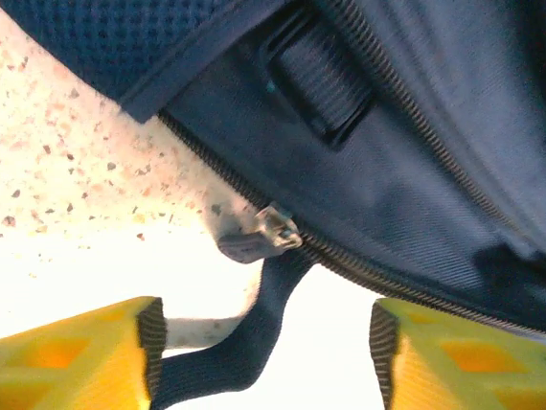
Up or down, in the image from the gripper's camera, to point the fingers at the black strap at (240,348)?
down
In which direction and by how much should the end effector translate sideways to align with the black strap at (240,348), in m?
0.008 m left
How far must I push the gripper forward so the fingertips line up with the black strap at (240,348), in m?
0.024 m
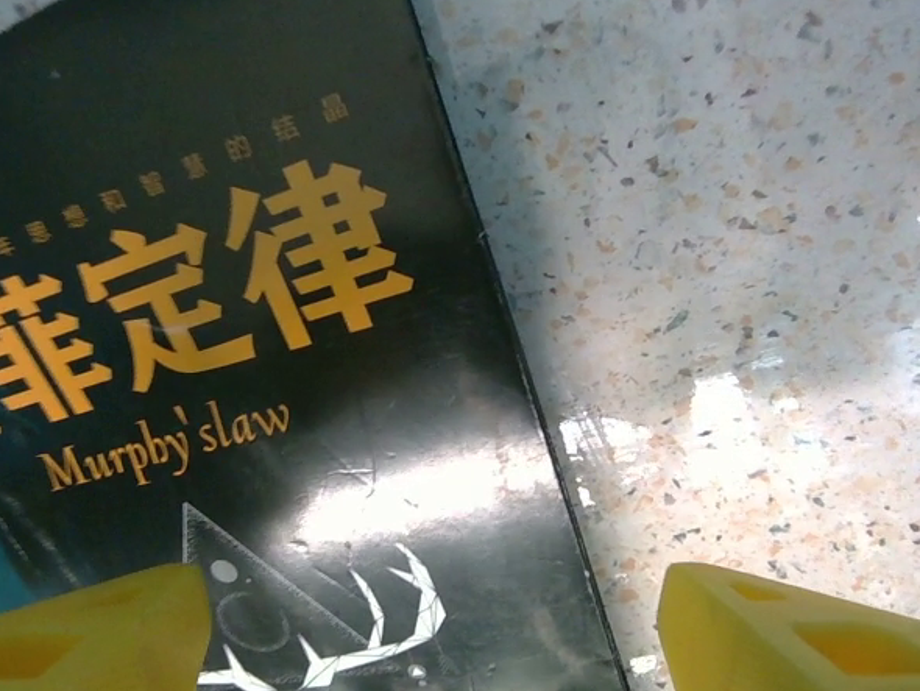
Up or down, in the image from the gripper's camera, to point the fingers at the book at (234,376)?
up
In which direction and by how much should the end effector translate sideways to align with the book at (234,376), in m?
0.035 m left
How far must I push the gripper forward so the fingertips line up with the book at (234,376), in m?
0.029 m
